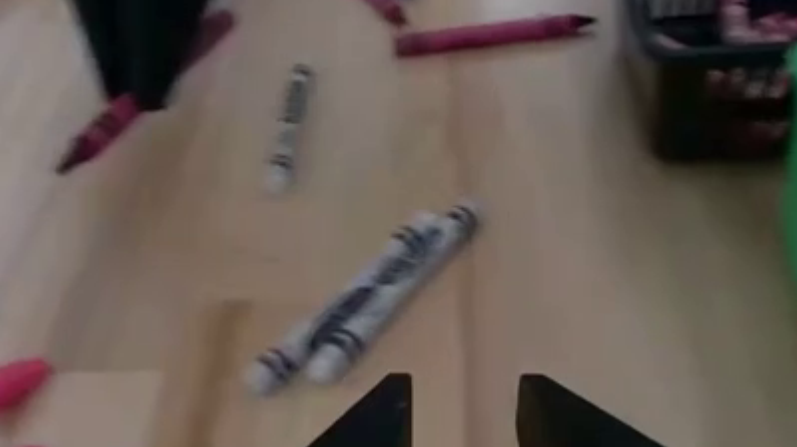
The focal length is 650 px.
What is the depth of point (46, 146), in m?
0.283
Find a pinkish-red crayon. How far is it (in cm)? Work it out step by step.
Pixel: (560, 26)
Endpoints: (395, 46), (592, 23)
Size in pixels = sqrt((592 - 395)^2 + (46 - 23)^2) = 198 px
Physical size ≈ 8.8 cm
Depth = focal length * physical size / size in pixels = 650 * 8.8 / 198 = 28.9 cm
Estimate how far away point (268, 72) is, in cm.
30.0
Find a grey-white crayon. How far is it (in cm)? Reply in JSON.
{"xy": [280, 362], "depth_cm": 19.2}
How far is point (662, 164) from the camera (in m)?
0.234
